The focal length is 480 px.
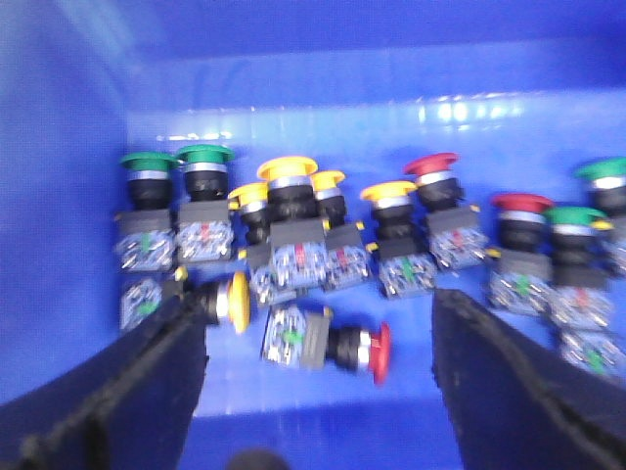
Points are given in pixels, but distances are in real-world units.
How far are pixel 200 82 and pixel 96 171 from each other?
0.359 feet

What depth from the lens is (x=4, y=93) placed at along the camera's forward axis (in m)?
0.211

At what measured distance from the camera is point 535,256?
30.7 cm

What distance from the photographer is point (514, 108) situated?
1.186 ft

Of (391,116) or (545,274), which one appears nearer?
(545,274)

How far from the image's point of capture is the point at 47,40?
248mm

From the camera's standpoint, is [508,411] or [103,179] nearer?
[508,411]

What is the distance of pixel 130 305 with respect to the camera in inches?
11.70

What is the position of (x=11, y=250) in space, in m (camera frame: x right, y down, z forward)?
(-0.130, 0.016, 0.208)

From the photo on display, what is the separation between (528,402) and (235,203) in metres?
0.260

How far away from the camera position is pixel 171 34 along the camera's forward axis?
0.336 metres

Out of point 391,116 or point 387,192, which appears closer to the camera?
point 387,192

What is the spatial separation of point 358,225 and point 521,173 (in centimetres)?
12.9

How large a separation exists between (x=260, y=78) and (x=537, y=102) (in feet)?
0.686

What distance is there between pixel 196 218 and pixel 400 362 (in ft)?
0.543

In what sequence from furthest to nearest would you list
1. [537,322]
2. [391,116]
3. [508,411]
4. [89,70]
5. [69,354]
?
1. [391,116]
2. [537,322]
3. [89,70]
4. [69,354]
5. [508,411]

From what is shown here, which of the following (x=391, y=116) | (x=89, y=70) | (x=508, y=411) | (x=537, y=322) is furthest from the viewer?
(x=391, y=116)

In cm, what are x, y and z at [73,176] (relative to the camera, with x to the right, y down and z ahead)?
(-13.3, -2.0, 26.7)

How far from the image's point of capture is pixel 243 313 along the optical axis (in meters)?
0.298

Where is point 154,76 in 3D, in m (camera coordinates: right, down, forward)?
(-0.120, -0.102, 0.361)

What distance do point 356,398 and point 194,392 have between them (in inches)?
9.18

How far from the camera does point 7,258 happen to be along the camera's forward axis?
20.5 cm

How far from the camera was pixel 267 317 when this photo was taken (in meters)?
0.308
